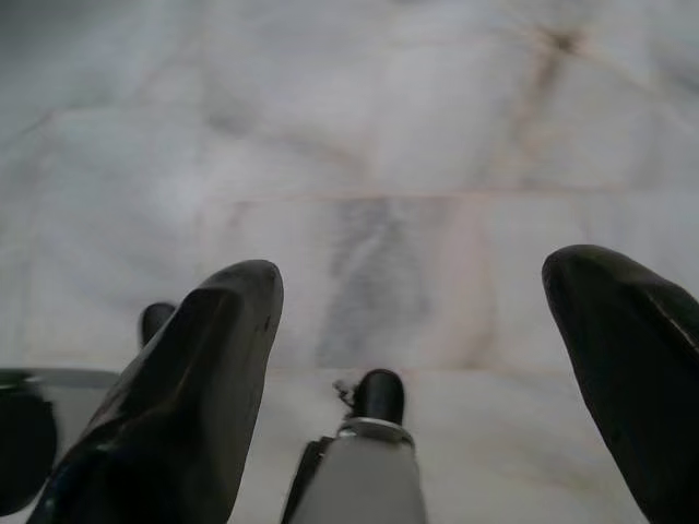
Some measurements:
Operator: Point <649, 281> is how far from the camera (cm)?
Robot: 7.3
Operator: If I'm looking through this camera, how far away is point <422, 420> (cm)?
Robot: 60.7
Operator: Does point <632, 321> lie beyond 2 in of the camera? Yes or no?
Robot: Yes.
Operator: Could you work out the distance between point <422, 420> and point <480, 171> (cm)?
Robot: 35.7
